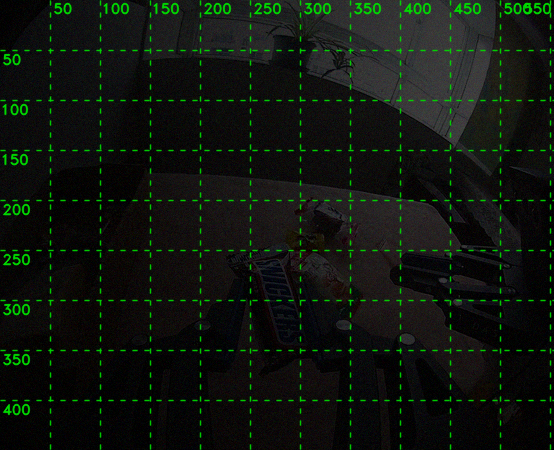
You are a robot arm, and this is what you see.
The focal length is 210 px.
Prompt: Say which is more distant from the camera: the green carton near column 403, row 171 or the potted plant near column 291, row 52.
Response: The green carton

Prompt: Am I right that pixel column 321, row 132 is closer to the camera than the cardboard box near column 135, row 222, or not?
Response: No

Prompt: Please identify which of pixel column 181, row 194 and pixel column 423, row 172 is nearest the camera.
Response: Pixel column 181, row 194

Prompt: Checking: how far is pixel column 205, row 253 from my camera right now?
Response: Roughly 8.6 inches

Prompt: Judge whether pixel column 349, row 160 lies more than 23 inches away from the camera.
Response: Yes

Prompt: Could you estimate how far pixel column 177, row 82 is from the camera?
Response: Roughly 20.1 inches

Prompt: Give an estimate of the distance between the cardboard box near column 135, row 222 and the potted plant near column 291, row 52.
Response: Roughly 27.1 inches

